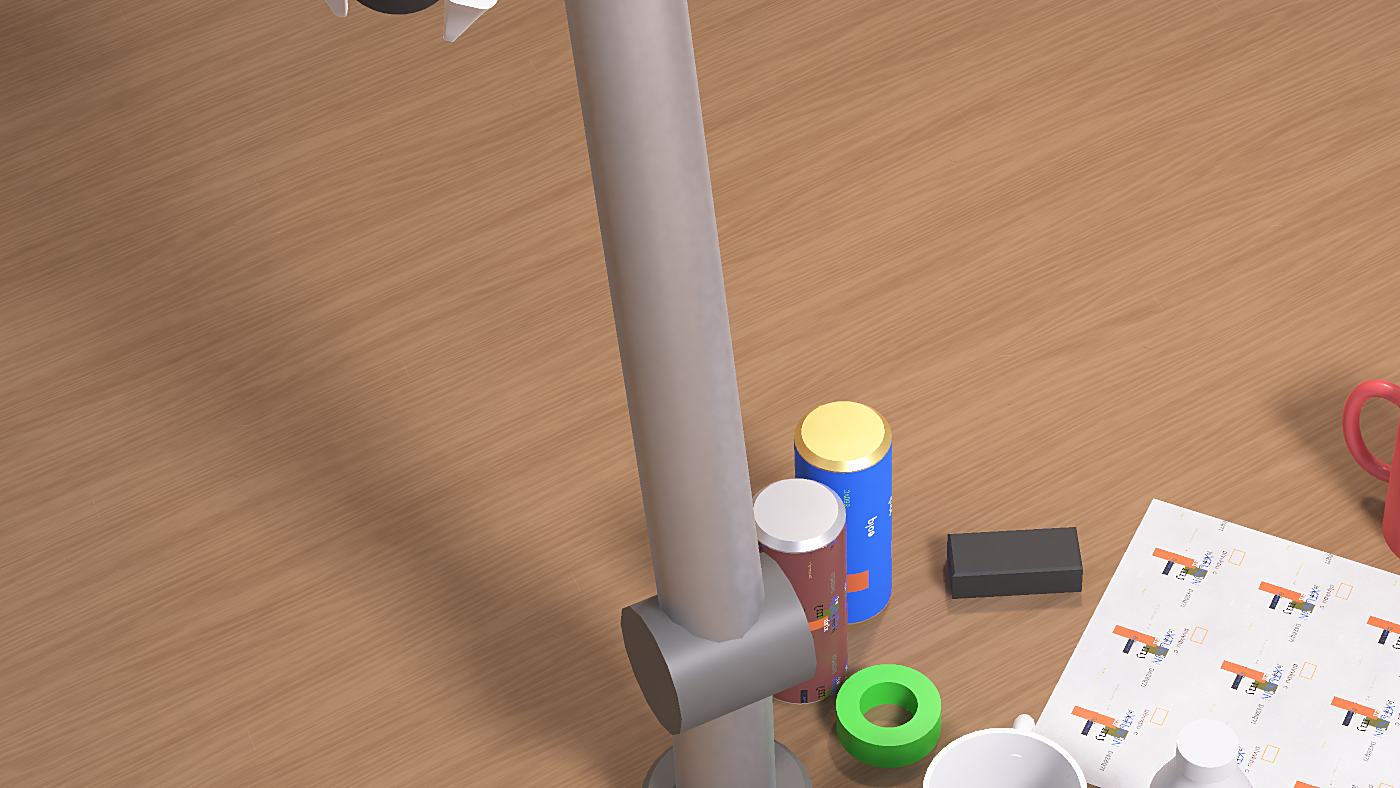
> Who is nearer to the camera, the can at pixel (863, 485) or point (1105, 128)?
the can at pixel (863, 485)
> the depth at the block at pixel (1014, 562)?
1.86 m
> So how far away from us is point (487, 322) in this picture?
2.05 m
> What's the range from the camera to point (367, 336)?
2.04 m
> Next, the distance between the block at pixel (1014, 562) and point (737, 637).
0.29 m
